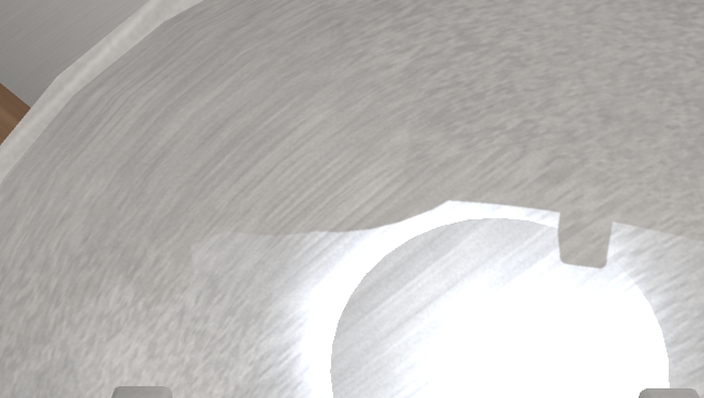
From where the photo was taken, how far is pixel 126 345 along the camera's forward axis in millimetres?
146

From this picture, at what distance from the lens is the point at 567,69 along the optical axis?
5.13 inches

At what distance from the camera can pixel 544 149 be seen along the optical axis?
0.148 meters

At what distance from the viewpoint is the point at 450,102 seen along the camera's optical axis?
0.461 ft

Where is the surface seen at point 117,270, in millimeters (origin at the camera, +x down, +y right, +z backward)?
(13, -42, -136)

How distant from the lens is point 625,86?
0.130 metres

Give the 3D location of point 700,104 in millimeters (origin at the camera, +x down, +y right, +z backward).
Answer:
(-16, 58, -127)

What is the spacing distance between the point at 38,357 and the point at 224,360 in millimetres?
42

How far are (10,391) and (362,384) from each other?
73mm

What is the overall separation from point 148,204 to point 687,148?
0.316 feet

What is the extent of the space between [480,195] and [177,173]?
61mm

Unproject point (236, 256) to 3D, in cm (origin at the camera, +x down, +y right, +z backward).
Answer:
(1.2, -2.3, -15.3)

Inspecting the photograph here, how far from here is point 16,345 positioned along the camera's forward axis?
0.405 ft

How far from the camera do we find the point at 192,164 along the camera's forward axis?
5.21 inches

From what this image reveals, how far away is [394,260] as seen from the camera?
0.161m

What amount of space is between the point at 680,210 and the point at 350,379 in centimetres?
7.7

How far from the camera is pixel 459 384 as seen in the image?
165 mm
